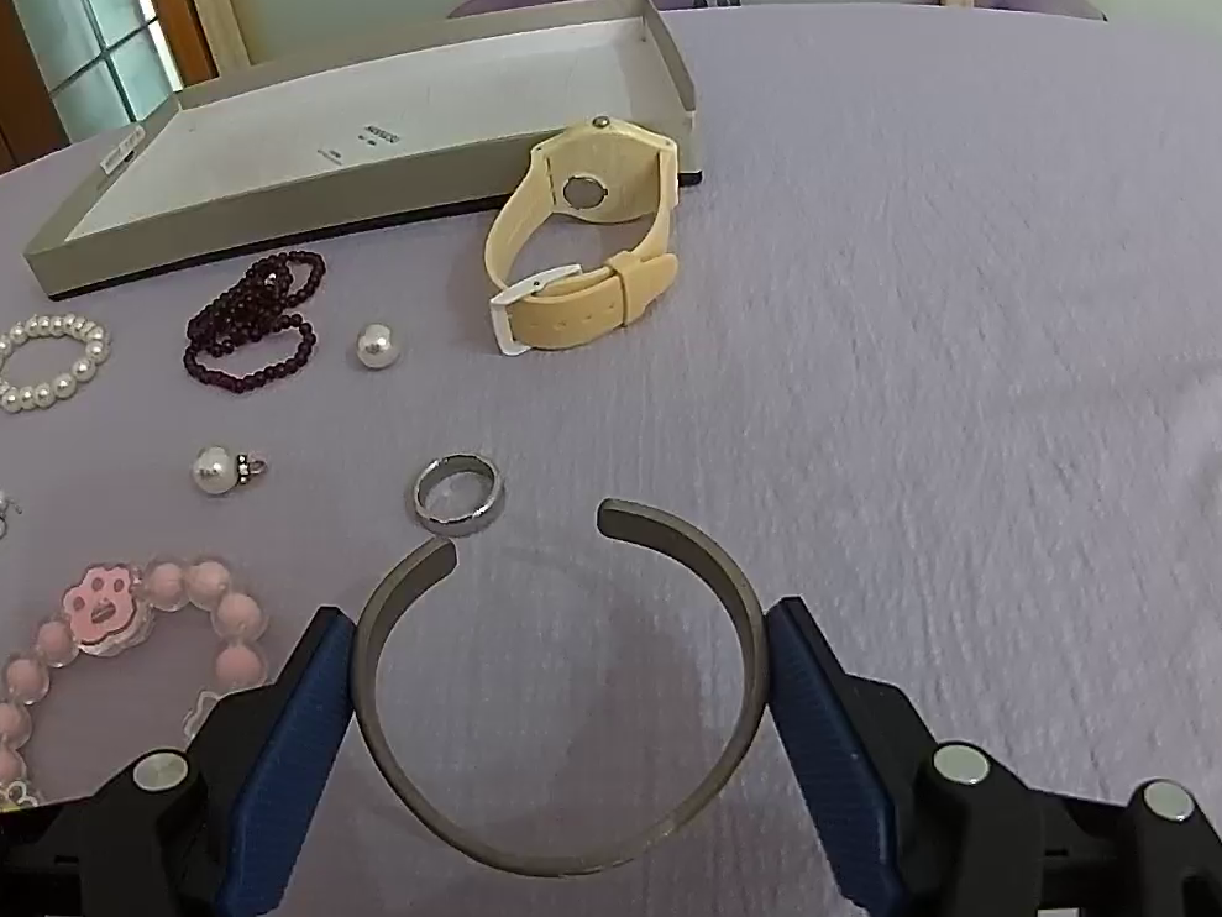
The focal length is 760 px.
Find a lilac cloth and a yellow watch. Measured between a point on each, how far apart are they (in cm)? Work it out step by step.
Lilac cloth: at (1129, 430), depth ≈ 16.1 cm
Yellow watch: at (601, 168), depth ≈ 23.8 cm
Gap in the image plane ≈ 16.1 cm
Depth gap = 23.8 − 16.1 = 7.7 cm
Total distance = √(gap in the image plane² + depth gap²) = √(16.1² + 7.7²) = 17.8 cm
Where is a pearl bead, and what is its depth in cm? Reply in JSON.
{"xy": [375, 347], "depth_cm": 21.5}
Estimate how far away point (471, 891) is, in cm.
11.6
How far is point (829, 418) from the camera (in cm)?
18.1
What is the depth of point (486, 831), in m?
0.12
